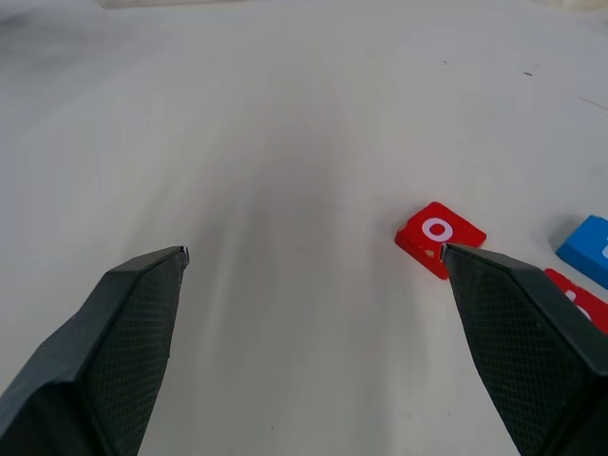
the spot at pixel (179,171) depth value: 22 cm
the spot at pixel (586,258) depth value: 17 cm
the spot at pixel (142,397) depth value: 7 cm
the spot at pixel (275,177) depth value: 22 cm
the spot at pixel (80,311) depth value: 6 cm
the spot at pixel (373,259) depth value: 18 cm
